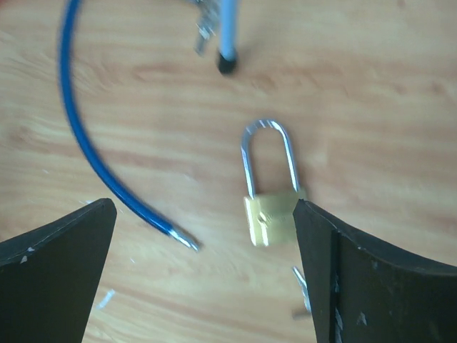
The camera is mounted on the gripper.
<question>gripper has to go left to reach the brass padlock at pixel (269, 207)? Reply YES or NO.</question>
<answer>NO</answer>
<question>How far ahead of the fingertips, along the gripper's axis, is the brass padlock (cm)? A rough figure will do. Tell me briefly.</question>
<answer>Roughly 7 centimetres ahead of the tips.</answer>
